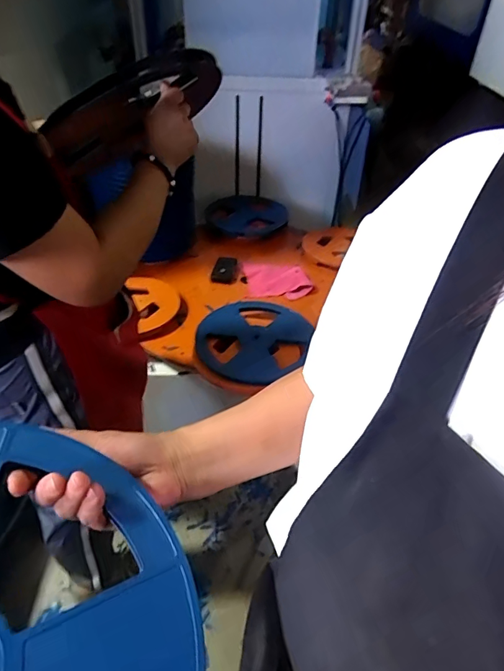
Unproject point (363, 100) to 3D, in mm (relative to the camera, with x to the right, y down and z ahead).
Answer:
(336, -711, 1379)

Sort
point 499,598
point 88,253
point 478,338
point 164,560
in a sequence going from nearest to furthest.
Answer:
point 499,598
point 478,338
point 164,560
point 88,253

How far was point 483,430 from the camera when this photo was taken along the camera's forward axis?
0.693 ft

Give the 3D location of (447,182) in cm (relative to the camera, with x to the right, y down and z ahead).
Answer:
(12.1, -9.6, 28.4)

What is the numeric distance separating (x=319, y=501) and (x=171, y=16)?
1853 mm

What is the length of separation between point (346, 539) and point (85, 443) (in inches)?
8.70

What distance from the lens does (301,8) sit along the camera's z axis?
55.02 inches

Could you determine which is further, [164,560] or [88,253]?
[88,253]

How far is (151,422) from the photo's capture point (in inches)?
49.02

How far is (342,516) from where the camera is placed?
255 millimetres

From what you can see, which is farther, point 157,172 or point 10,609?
point 10,609

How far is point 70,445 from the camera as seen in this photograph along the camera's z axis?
361 millimetres

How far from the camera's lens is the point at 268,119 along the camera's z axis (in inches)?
61.48

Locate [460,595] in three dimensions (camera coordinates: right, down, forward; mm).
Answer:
(93, 116, 203)

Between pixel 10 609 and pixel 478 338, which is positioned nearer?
pixel 478 338

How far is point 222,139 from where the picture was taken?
1.508 meters

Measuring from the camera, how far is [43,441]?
35.5 centimetres

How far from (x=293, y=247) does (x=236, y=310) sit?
0.434 metres

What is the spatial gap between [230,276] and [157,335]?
336mm

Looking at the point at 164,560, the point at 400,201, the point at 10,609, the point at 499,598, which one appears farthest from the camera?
the point at 10,609

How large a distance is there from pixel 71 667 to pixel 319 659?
6.20 inches

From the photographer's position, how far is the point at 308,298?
1.375 m

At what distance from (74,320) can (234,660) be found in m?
0.923
